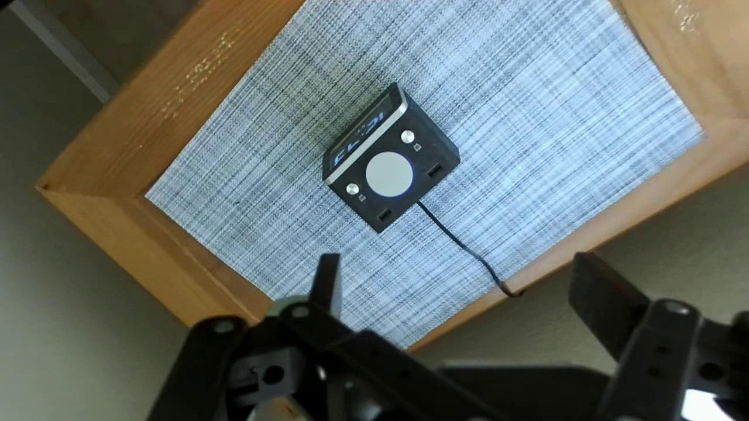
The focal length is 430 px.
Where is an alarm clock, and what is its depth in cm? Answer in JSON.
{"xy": [374, 176], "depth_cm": 35.6}
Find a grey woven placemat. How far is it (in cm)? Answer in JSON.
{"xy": [251, 164], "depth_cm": 43.0}
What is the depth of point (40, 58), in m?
0.857
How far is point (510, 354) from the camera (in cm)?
44.3
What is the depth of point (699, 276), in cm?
37.0
